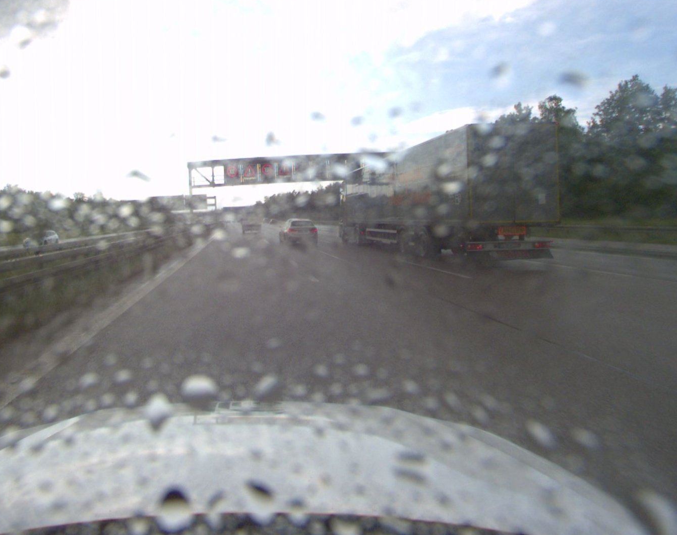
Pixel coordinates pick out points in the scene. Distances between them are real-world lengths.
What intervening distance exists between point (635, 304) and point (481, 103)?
6.32 meters

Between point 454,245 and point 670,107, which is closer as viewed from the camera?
point 454,245

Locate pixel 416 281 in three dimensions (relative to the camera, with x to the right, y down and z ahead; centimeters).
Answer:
(163, 27, 1183)

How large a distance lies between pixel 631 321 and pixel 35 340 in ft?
26.2

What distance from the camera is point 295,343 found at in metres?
6.14

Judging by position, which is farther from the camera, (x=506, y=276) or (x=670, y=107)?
(x=670, y=107)

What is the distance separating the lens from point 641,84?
48.3 m

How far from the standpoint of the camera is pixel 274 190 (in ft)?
172

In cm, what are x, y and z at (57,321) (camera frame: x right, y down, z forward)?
(-429, 86, 688)

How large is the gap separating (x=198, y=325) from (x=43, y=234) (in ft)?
128

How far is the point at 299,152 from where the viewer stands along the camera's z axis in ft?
173

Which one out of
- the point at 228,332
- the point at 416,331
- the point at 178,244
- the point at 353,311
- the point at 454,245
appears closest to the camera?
the point at 228,332

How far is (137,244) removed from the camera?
15622mm

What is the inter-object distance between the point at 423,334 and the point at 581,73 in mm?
9919

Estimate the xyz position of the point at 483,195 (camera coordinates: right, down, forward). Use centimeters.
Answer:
(355, -187, 1349)

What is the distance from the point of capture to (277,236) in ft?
84.0

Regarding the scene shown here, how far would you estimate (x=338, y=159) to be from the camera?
5359 centimetres

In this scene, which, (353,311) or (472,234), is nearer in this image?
(353,311)

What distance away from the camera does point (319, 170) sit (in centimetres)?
5334

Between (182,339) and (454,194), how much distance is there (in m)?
9.25

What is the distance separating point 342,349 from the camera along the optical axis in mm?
5863

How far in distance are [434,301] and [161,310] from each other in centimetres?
470

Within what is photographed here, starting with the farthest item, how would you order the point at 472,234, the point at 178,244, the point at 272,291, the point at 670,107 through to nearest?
1. the point at 670,107
2. the point at 178,244
3. the point at 472,234
4. the point at 272,291
